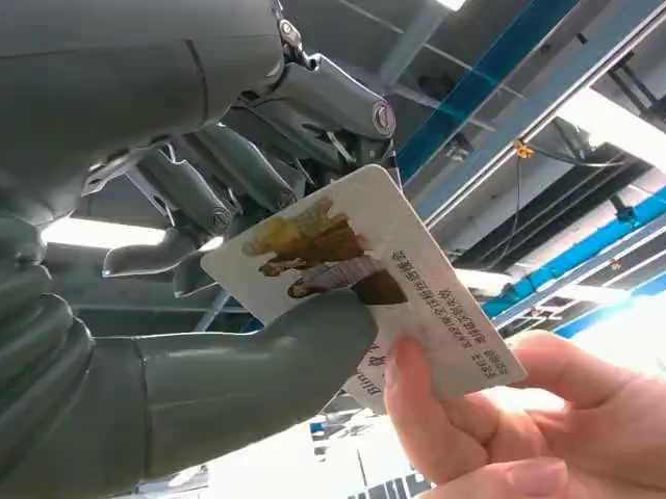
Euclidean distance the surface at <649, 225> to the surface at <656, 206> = 16cm
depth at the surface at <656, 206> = 343cm
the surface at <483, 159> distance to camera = 241cm
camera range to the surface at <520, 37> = 199cm
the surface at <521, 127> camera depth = 226cm
